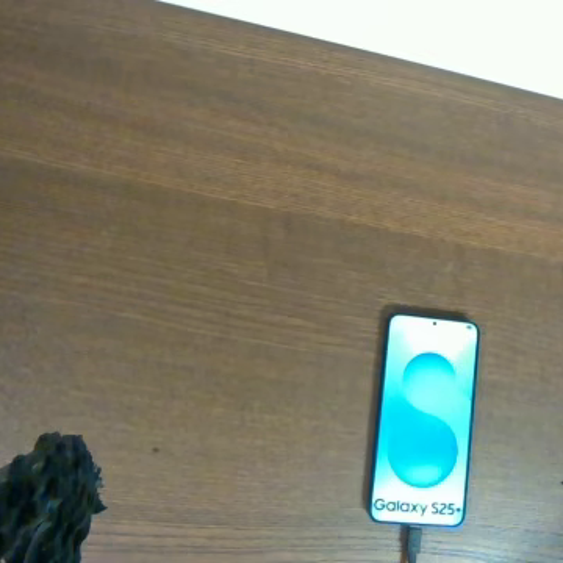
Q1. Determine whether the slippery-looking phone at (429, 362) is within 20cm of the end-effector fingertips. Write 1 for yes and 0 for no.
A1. 0

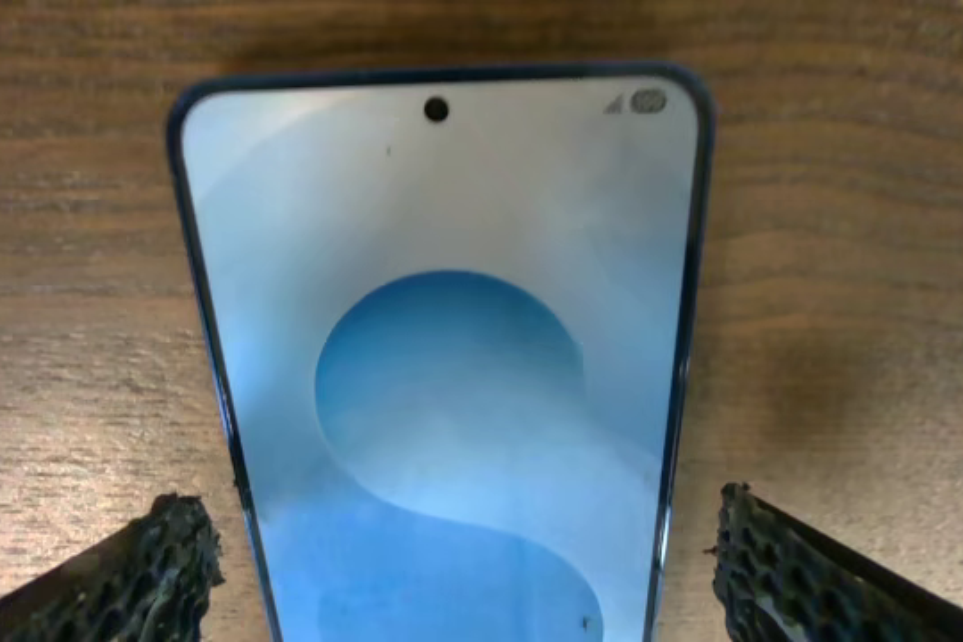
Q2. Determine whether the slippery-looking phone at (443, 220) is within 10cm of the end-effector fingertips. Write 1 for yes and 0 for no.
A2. 1

